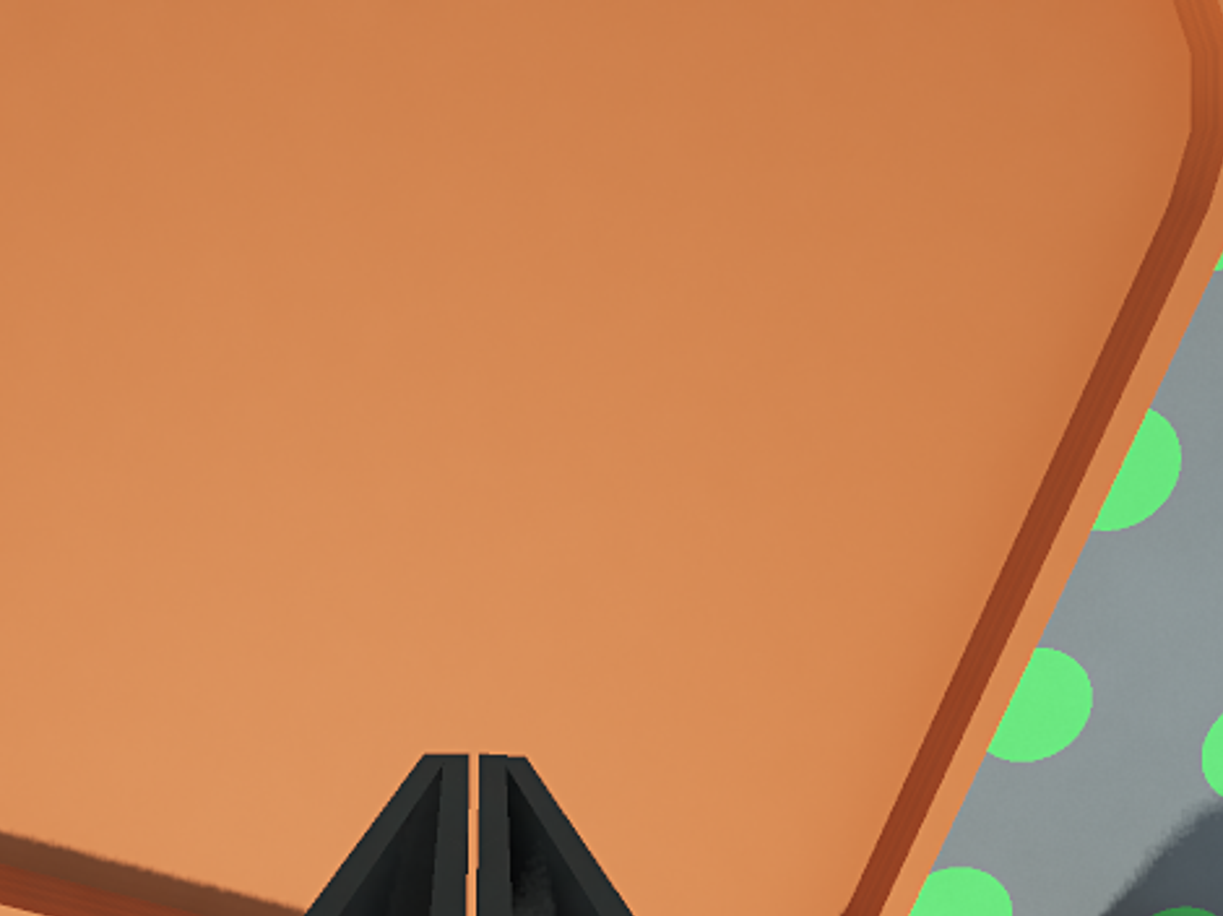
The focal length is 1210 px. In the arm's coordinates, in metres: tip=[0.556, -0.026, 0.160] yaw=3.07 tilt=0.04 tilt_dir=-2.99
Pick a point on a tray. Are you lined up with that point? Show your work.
Tray: at (402, 430)
Where the gripper would land: (456, 457)
Offset right in the picture ≈ -0.009 m
Offset up in the picture ≈ 0.004 m
Picture right, in the arm's axes = (cos(yaw), sin(yaw)) = (cos(3.07), sin(3.07)) = (-0.997, 0.072)
Picture up, in the arm's axes = (-sin(yaw), cos(yaw)) = (-0.072, -0.997)
Move = offset right × picture right + offset up × picture up = -0.009 × (-0.997, 0.072) + 0.004 × (-0.072, -0.997) = (0.009, -0.005) m
New position = tip + move = (0.556, -0.026) + (0.009, -0.005) = (0.565, -0.031) m
Distance to move = √(0.009² + (-0.005)²) = 0.010 m
Lined up (within 0.02 m)? 0.010 < 0.02, so yes
